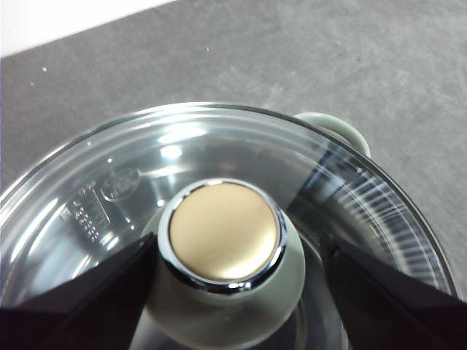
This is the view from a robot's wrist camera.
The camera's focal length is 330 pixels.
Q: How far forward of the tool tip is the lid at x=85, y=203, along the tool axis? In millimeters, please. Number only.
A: 65
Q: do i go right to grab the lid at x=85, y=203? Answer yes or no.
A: no
